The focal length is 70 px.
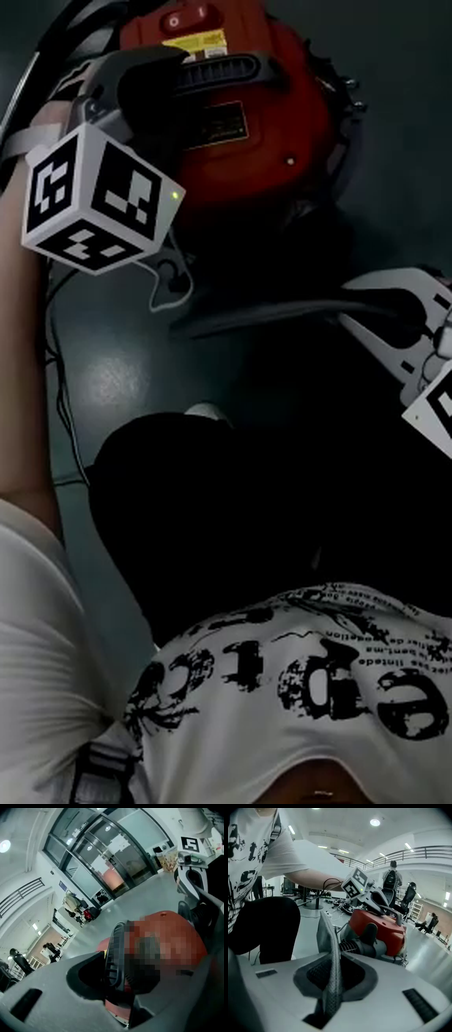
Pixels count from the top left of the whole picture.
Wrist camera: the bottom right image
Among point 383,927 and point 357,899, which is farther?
point 357,899

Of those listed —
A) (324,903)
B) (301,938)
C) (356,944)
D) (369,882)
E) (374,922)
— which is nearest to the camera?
(356,944)

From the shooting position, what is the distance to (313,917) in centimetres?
111.2

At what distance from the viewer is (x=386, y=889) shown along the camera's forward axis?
129.7cm

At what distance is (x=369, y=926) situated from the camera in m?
0.141

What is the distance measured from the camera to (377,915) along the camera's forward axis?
0.244 metres

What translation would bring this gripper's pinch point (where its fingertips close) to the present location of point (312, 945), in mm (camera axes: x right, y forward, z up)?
(-241, 465, -197)

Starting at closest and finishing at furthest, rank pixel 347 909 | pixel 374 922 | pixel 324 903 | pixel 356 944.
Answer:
pixel 356 944 → pixel 374 922 → pixel 347 909 → pixel 324 903

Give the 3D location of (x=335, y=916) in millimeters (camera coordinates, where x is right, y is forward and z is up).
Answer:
(-83, 1325, 67)

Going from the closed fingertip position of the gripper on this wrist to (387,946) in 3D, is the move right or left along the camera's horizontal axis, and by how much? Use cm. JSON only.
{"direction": "right", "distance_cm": 14.9}

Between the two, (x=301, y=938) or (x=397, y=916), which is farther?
(x=301, y=938)

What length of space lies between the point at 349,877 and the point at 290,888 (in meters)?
3.943

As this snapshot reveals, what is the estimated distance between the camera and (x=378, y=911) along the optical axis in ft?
0.781

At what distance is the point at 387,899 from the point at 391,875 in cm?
56.9

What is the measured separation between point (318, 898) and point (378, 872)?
4667mm

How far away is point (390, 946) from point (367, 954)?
85mm

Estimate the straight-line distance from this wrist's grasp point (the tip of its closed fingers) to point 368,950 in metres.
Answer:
0.085

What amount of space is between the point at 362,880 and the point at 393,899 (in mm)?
1663

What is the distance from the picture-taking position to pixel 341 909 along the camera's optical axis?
1.814m

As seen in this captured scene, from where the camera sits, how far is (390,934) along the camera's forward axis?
0.152 meters

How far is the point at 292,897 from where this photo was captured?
285.8 cm

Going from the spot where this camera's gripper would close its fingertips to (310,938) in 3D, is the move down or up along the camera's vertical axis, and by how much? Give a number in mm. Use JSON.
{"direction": "down", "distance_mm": 146}

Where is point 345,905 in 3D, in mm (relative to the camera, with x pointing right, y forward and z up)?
(146, 1708, 375)

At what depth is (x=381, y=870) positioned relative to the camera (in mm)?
3301

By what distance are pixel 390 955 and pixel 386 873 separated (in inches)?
74.59

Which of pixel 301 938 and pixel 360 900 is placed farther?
pixel 301 938

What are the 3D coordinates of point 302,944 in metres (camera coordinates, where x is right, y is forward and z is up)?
(-0.355, 0.554, -0.239)
